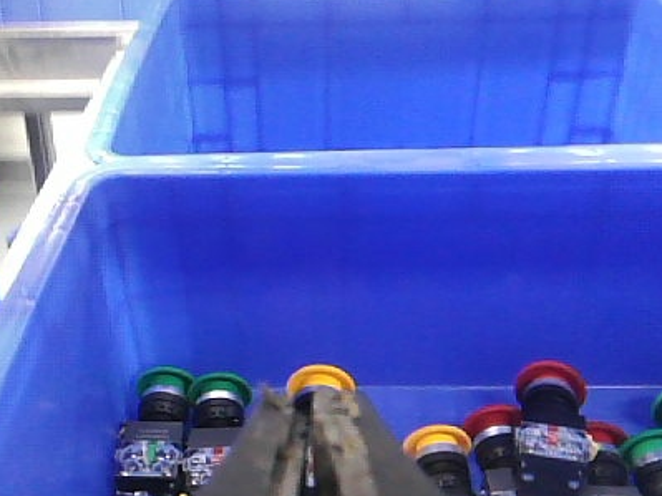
<question>depth of pixel (281, 62)</question>
<answer>698 millimetres</answer>
<question>depth of pixel (352, 90)</question>
<answer>708 millimetres</answer>
<question>distance camera pixel (43, 311)</question>
<answer>343 millimetres</answer>
<question>Determine the distance from pixel (43, 311) to pixel (408, 379).</question>
<answer>243 millimetres</answer>
<question>the depth at pixel (408, 379)?</question>
<answer>508 millimetres</answer>
